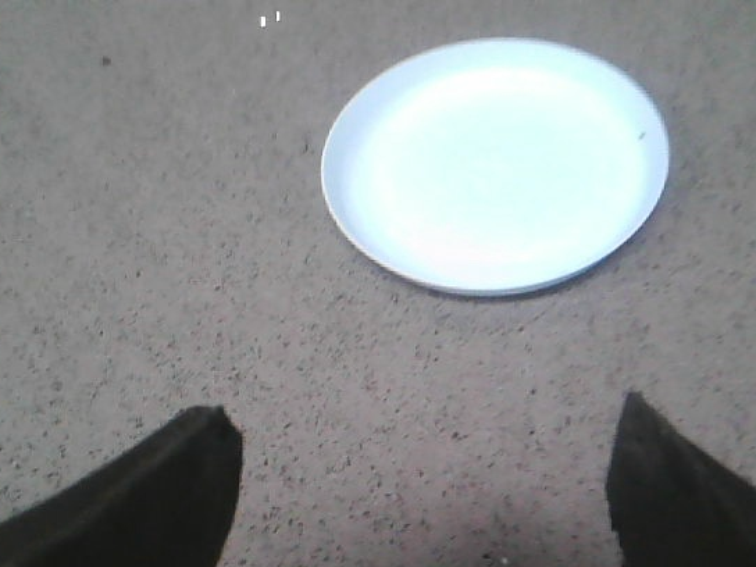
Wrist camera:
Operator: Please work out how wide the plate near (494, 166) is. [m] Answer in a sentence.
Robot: The plate near (494, 166) is approximately 0.181 m in width.
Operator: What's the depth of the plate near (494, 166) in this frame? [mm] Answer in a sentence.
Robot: From where the picture was taken, the plate near (494, 166) is about 381 mm away.
